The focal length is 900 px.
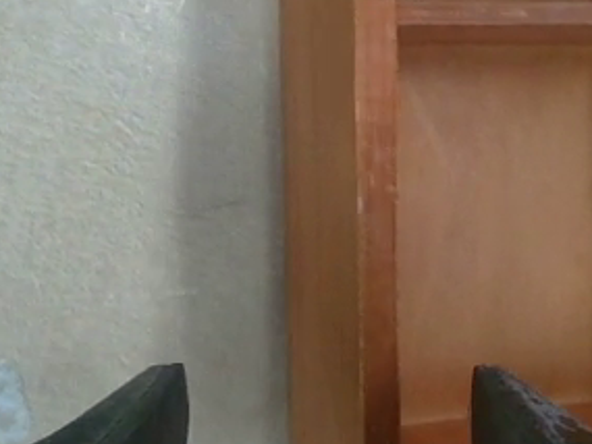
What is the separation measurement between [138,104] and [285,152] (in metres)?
0.030

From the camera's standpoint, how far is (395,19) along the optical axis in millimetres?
136

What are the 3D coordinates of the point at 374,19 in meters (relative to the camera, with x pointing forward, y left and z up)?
(0.135, -0.012, 0.031)

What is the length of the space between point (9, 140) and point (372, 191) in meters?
0.074

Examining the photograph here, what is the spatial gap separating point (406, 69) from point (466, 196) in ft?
0.099

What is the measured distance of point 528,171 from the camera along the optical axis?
0.195 metres

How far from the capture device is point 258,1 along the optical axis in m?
0.179

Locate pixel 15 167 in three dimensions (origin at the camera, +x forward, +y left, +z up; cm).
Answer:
(17.2, 5.2, 1.1)

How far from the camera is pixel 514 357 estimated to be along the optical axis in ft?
0.651

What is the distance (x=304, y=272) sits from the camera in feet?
0.557

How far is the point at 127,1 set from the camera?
17.3 cm

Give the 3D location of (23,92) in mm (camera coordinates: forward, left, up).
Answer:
(171, 51, 25)

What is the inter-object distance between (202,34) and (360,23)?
2.04 inches

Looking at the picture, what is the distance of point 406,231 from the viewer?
0.189 metres

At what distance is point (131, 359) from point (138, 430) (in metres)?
0.075

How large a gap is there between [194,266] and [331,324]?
0.038 metres

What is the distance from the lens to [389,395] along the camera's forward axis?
0.469ft

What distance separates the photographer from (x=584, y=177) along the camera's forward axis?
198mm
